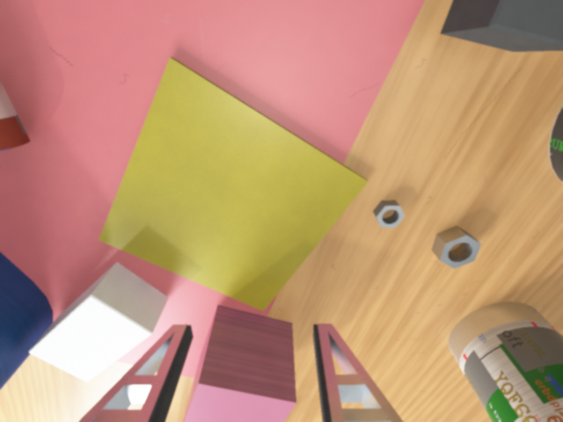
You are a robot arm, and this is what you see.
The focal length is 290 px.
Camera-to-box @ (x=102, y=323) range? Answer: 15.4 centimetres
Not the pixel distance, the real one: how far is the box @ (x=102, y=323) from point (x=274, y=283)? Answer: 9.4 centimetres
How much distance lies between the cube @ (x=244, y=370) and the nut @ (x=392, y=218), point to point? Answer: 11.3 centimetres
Compute the depth of the tile @ (x=224, y=192) in camera coordinates. Answer: 14.6 centimetres
depth from camera for the cube @ (x=244, y=370) Answer: 15.4 centimetres
